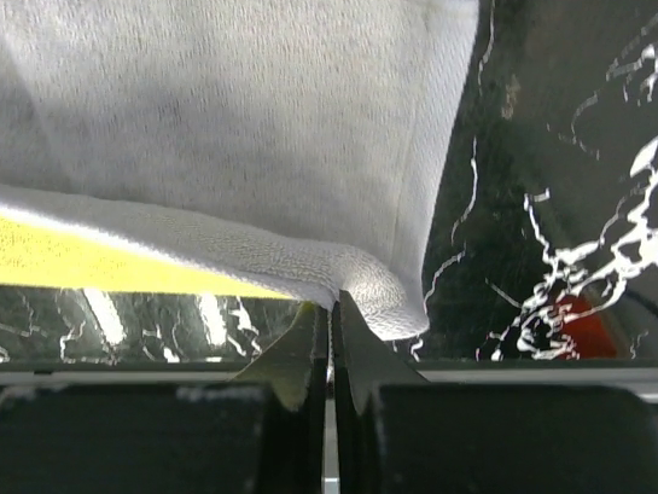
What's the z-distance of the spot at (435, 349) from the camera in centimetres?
27.2 cm.
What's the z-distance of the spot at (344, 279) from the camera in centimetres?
15.2 cm.
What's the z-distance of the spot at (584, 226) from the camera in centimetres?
20.9 cm.
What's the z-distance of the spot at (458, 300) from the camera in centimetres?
24.2 cm.
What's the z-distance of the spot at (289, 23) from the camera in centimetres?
14.5 cm.
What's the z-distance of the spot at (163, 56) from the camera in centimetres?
15.2 cm.
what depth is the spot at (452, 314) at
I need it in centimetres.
25.1 cm.
